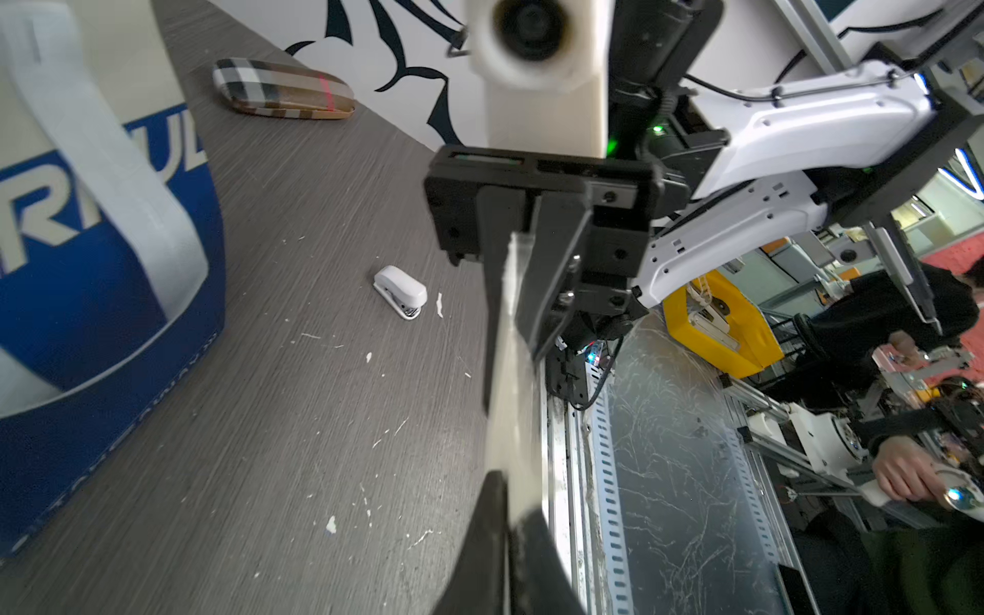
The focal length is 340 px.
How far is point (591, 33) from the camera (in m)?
0.093
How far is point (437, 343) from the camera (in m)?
0.408
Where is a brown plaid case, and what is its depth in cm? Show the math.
Position in the image: (278, 90)
Endpoints: (279, 117), (287, 65)
Size in pixels = sqrt((287 - 279)**2 + (117 - 65)**2) = 53 px
Real size ~ 6.3 cm
Depth = focal length * real size / size in pixels = 340 * 6.3 / 53 = 40.4 cm
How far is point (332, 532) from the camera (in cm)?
26.8
